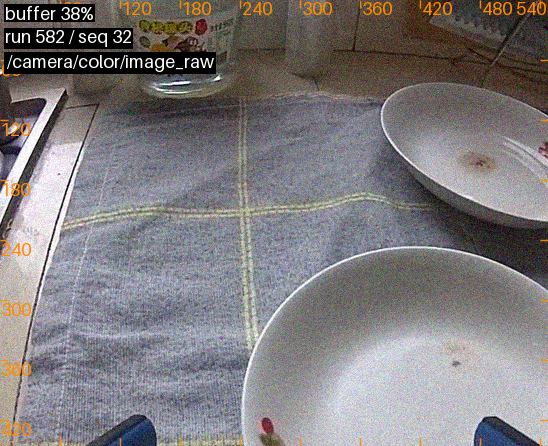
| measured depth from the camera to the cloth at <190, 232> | 12 inches |
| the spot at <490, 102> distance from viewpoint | 16 inches |
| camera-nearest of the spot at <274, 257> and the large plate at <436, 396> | the large plate at <436, 396> |
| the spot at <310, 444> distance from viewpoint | 8 inches |
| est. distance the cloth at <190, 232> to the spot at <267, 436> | 6 inches |
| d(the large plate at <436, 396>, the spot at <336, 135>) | 9 inches |
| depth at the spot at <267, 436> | 7 inches |
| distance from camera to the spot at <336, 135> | 15 inches |
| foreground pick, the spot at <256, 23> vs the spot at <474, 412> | the spot at <474, 412> |
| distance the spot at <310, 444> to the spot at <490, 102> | 13 inches |
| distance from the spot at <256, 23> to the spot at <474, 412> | 17 inches |
